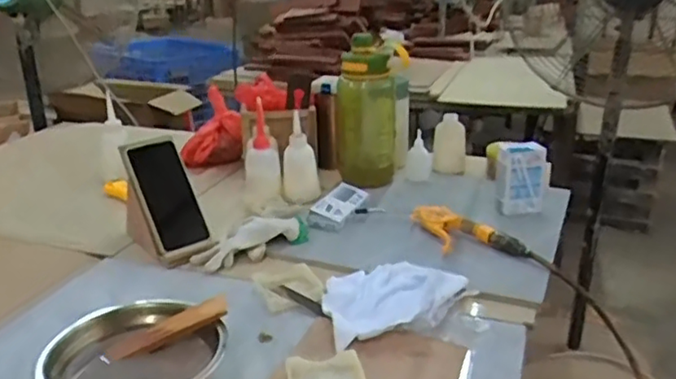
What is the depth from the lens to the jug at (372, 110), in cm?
112.7
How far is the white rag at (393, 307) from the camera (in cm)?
77.7
